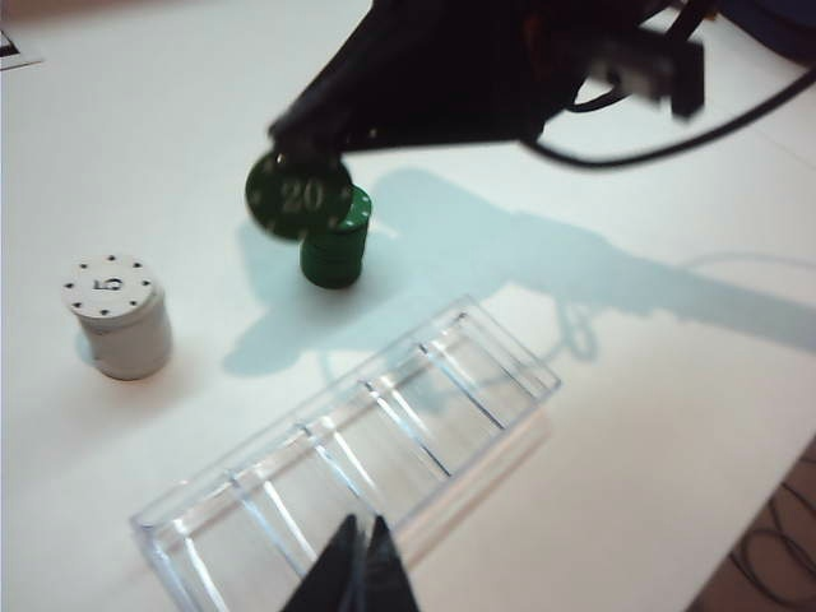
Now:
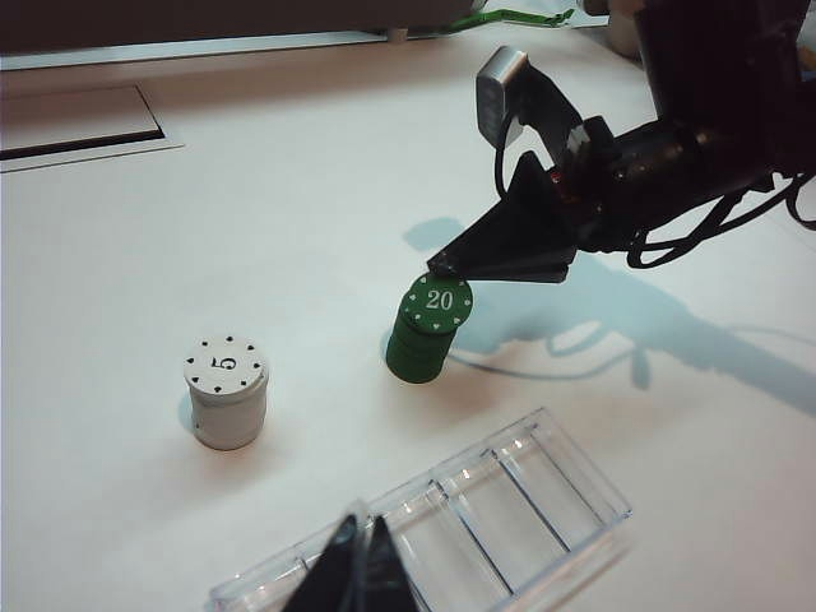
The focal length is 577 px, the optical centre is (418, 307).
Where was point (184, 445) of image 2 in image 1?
[85, 380]
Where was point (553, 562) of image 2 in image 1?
[489, 442]
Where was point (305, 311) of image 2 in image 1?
[205, 227]
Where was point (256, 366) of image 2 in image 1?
[146, 284]
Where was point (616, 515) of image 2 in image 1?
[546, 389]
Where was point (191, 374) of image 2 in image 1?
[72, 299]
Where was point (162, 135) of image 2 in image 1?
[16, 51]
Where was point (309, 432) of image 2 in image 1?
[223, 351]
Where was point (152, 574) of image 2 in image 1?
[67, 513]
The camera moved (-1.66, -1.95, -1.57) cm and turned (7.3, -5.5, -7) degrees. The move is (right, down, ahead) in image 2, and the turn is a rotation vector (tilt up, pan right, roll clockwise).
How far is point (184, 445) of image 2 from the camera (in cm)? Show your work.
Match in image 1: (85, 380)
Lens distortion: small
Corrected for the turn = (85, 380) rotated by (-7.3, 5.5, 7) degrees = (139, 414)
Shift in x = 139 - 184 = -45 px
Pixels from centre = 139 - 418 = -279 px
Depth = (focal length · move right - pixels from centre · move ahead) / shift = (577 · (-1.66) - (-279) · (-1.57)) / (-45) = (-957.82 - 438.03) / (-45) = -1395.85 / (-45) = 31.0 cm
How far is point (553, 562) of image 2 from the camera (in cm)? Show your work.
Match in image 1: (489, 442)
Lens distortion: small
Corrected for the turn = (489, 442) rotated by (-7.3, 5.5, 7) degrees = (527, 537)
Shift in x = 527 - 553 = -26 px
Pixels from centre = 527 - 418 = 109 px
Depth = (focal length · move right - pixels from centre · move ahead) / shift = (577 · (-1.66) - 109 · (-1.57)) / (-26) = (-957.82 - (-171.13)) / (-26) = -786.69 / (-26) = 30.3 cm
